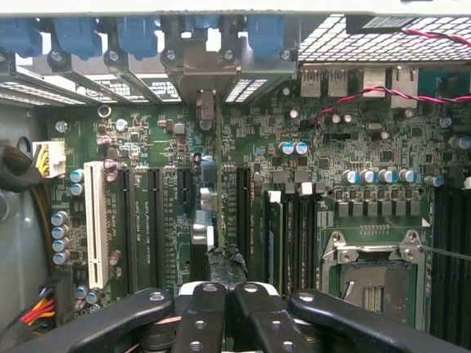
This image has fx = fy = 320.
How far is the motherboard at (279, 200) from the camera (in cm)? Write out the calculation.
True size ≈ 27.3 cm
Endpoints: (52, 192), (432, 207)
Size in the image = √((432 − 52)² + (207 − 192)²) = 380 px
Distance = focal length × true size ÷ size in the image = 320 × 27.3 ÷ 380 = 23.0 cm
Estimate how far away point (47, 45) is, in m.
0.111
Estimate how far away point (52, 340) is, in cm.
7.8
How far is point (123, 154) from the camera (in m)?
0.226
